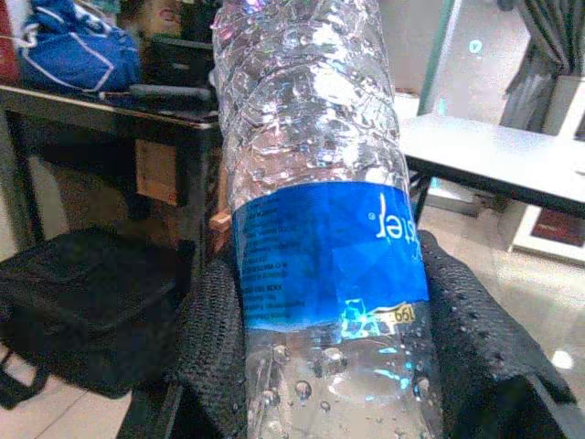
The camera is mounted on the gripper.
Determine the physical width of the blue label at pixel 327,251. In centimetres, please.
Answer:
Approx. 2.6 centimetres
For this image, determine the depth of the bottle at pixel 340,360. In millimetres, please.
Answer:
Approx. 66 millimetres
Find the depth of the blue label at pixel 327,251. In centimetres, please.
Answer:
Approx. 6.8 centimetres
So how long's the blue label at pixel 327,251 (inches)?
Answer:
Approx. 1.5 inches
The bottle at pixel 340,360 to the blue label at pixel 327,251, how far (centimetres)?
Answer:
Approx. 2.0 centimetres
